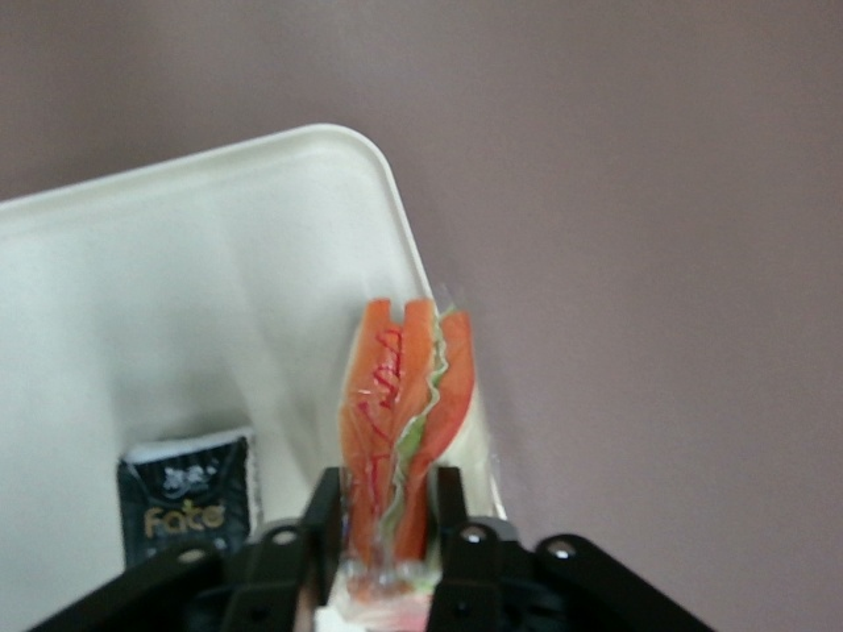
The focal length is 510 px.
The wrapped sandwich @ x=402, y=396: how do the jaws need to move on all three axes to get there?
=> Right: 0.1 cm, up: 2.4 cm, forward: 1.9 cm
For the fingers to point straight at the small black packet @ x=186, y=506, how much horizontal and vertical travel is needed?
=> Left: 9.4 cm, down: 3.6 cm
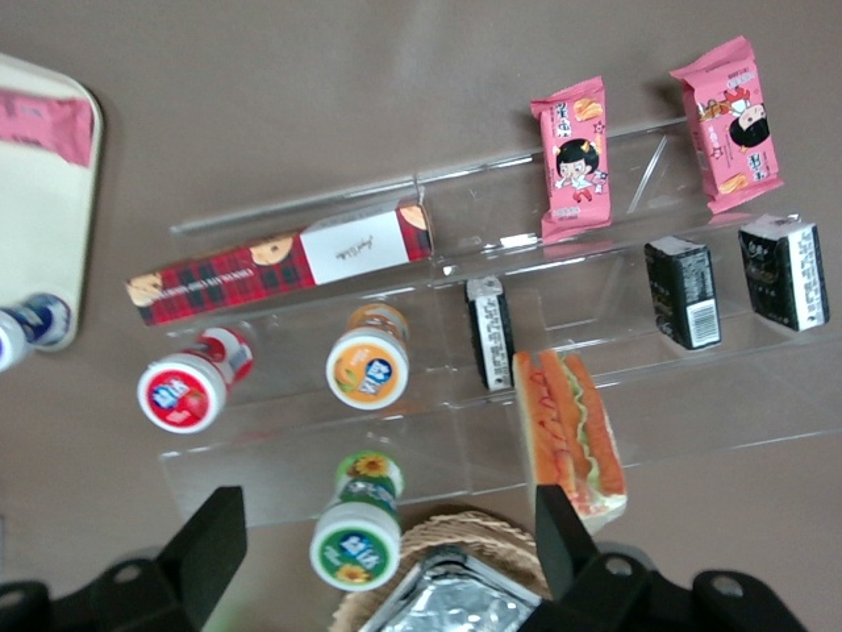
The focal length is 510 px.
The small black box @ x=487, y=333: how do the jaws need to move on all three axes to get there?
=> Right: 5.1 cm, up: 1.5 cm, forward: 20.8 cm
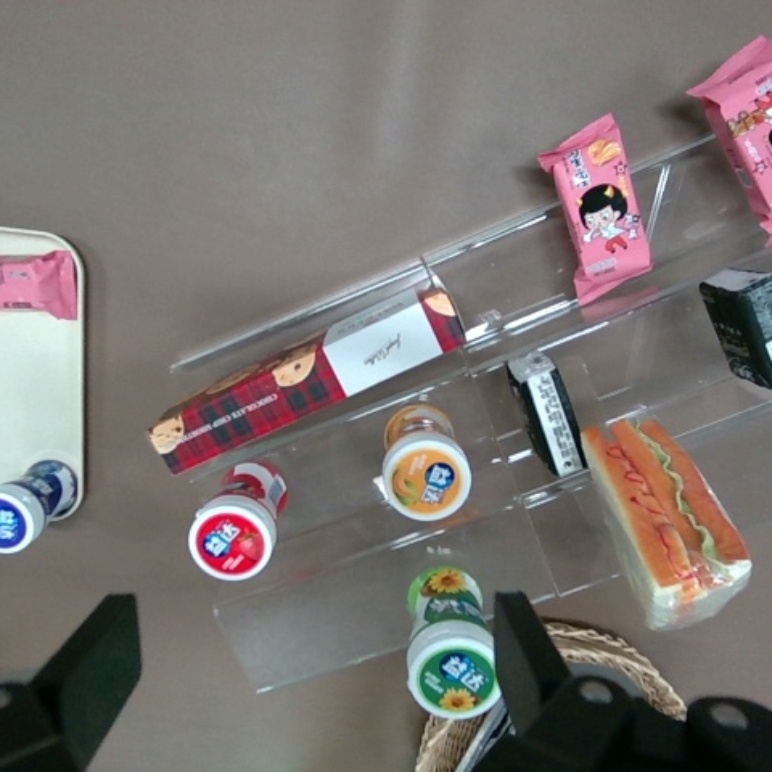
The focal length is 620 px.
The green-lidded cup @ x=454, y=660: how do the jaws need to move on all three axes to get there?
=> Right: 6.0 cm, down: 12.1 cm, forward: 17.3 cm
